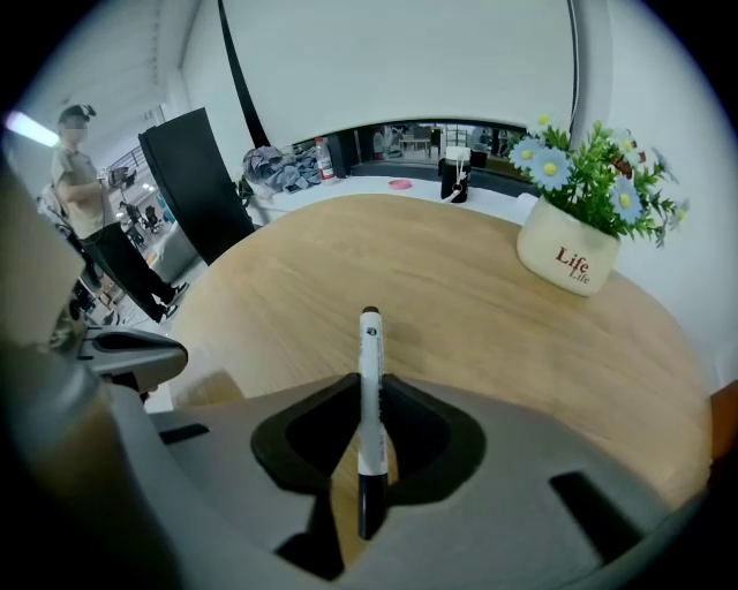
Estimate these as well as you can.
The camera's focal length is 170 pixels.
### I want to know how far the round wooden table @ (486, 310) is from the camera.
0.14 meters

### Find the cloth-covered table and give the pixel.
cloth-covered table not visible

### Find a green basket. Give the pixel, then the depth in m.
not in frame

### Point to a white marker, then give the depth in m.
(370, 379), 0.10 meters

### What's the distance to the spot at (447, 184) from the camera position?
0.43 meters

